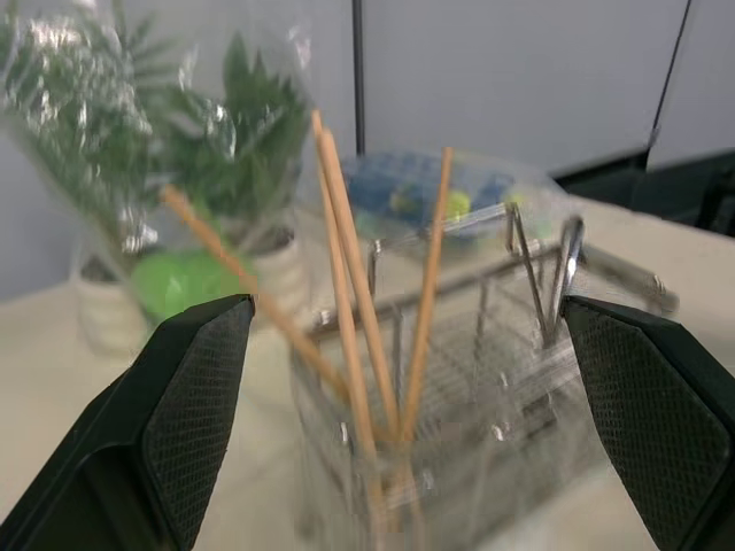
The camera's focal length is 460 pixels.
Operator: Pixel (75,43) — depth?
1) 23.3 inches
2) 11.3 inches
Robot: 2
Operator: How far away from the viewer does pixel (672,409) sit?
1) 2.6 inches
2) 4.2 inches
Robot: 1
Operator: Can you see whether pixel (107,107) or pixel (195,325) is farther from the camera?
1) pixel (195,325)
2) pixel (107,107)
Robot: 2
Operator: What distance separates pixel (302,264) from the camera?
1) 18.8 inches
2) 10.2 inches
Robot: 1
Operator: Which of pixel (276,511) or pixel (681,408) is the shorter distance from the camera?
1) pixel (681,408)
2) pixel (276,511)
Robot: 1
